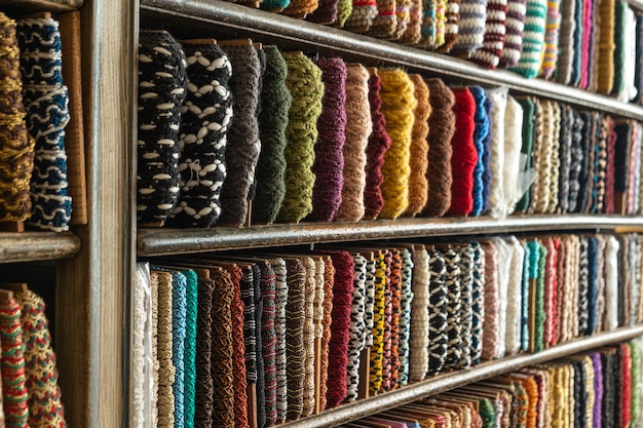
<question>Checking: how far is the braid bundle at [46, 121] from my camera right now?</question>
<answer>about 1.38 m</answer>
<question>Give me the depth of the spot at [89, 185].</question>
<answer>about 1.42 m</answer>
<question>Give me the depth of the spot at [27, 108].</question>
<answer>about 1.38 m</answer>
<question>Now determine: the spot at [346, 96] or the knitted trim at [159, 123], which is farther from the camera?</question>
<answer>the spot at [346, 96]</answer>
